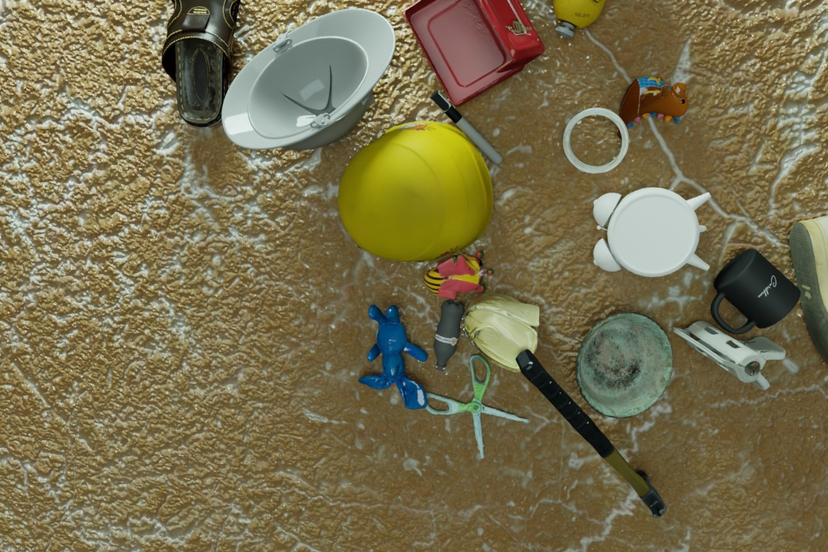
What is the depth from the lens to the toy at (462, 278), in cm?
107.3
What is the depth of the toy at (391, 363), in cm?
109.7
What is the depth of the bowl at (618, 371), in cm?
106.0
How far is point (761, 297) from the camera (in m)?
0.982
